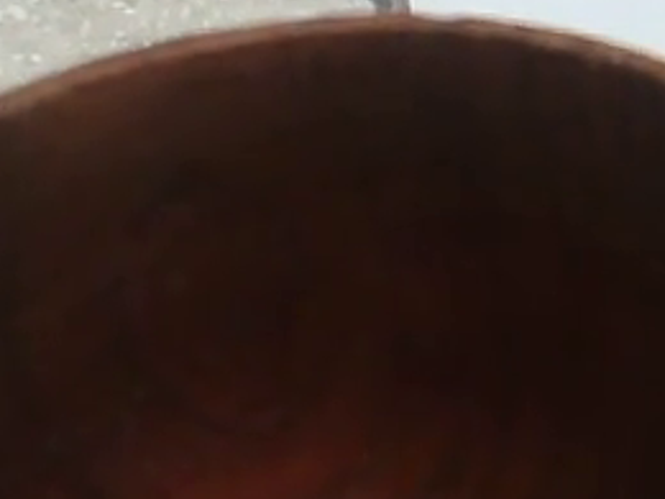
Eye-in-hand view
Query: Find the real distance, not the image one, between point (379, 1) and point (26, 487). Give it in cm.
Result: 12.2
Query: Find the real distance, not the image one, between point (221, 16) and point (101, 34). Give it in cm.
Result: 2.2
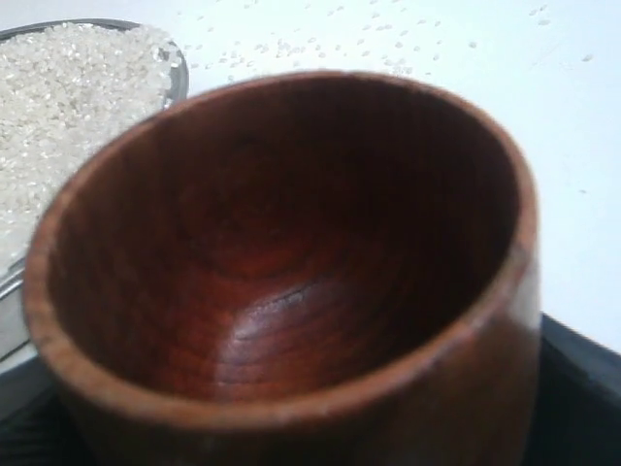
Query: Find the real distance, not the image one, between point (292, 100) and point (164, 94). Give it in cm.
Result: 10.2
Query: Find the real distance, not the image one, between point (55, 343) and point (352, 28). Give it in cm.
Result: 26.3
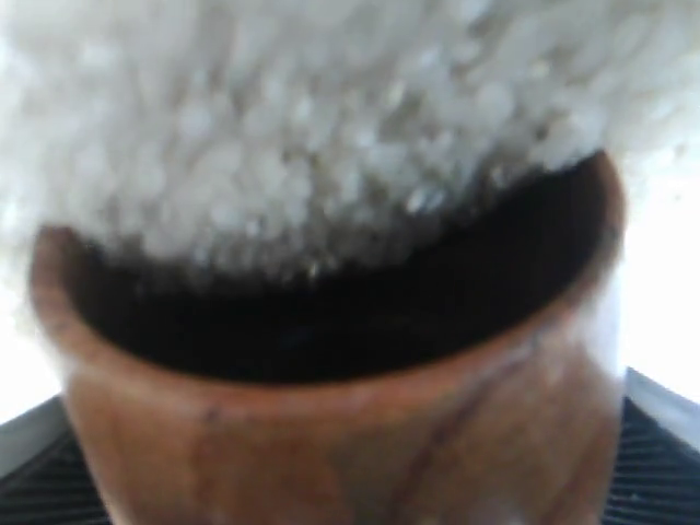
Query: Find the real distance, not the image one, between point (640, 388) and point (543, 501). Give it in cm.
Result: 2.5
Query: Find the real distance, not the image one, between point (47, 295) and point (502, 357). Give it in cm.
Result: 5.6
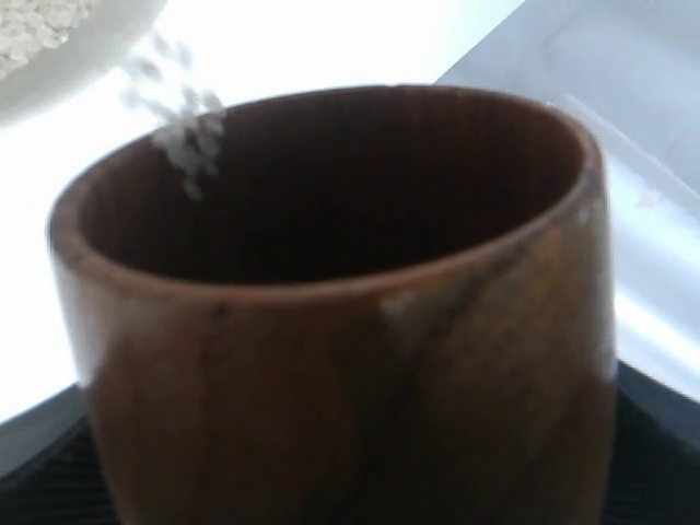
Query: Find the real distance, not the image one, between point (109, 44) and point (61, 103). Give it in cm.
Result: 2.3
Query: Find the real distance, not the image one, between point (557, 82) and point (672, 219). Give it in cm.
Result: 25.3
